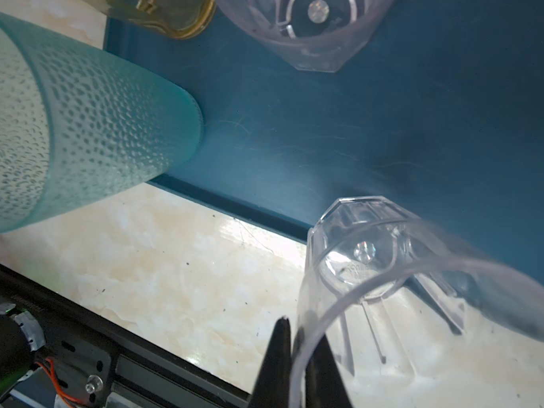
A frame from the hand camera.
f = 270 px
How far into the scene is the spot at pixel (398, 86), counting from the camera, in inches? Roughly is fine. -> 6 in.
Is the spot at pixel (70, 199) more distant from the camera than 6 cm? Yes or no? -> Yes.
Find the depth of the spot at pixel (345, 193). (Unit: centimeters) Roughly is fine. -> 19 cm.
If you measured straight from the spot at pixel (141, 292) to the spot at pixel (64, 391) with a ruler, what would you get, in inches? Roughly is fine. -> 5 in.
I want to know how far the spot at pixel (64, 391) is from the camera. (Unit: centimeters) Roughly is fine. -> 29 cm.
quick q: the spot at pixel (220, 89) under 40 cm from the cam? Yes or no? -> Yes.
